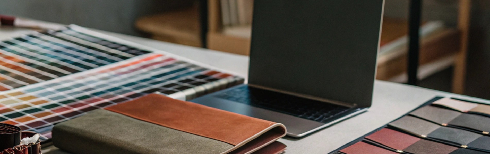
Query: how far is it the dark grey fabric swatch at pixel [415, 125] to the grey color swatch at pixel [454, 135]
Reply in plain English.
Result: Looks like 2.5 in.
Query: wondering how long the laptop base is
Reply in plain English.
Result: It's 11.1 in long.
